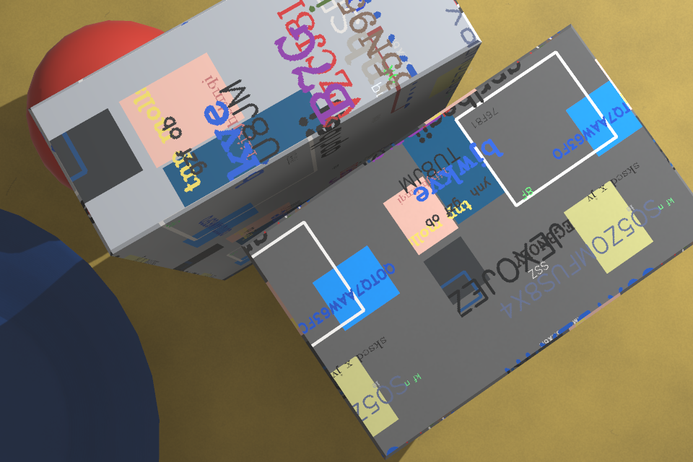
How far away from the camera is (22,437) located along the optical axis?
344mm

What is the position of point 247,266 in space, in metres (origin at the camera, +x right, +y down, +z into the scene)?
(-0.042, 0.015, 0.351)

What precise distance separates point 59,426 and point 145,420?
4.4 cm

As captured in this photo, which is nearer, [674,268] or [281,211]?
[281,211]

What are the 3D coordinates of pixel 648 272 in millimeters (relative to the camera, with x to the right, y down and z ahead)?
(71, 10, 196)

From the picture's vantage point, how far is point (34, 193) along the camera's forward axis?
0.357m

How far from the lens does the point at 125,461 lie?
33.0 centimetres

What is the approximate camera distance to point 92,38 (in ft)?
0.990

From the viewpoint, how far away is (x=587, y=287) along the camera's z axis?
0.196 meters

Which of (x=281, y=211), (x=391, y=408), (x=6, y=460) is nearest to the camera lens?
(x=391, y=408)

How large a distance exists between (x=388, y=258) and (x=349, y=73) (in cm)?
4.5

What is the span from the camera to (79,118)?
0.577 feet

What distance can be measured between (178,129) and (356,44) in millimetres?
42

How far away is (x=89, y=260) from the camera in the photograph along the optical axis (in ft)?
1.164

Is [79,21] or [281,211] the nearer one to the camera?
[281,211]

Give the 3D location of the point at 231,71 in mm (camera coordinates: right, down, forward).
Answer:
(-24, -34, 177)

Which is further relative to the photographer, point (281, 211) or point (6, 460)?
point (6, 460)

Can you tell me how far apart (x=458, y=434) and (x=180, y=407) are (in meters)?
0.117

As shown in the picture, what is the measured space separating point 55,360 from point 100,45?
13.3 centimetres

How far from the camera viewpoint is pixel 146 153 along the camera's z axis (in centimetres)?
17.5

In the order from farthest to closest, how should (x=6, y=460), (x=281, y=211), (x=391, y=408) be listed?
(x=6, y=460), (x=281, y=211), (x=391, y=408)

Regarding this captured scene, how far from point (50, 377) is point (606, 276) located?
0.243m

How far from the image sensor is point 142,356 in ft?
1.072
